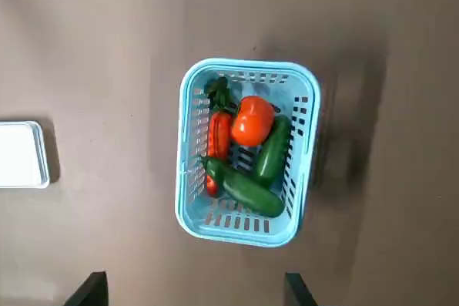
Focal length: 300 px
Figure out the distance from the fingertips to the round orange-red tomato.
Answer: Approx. 378 mm.
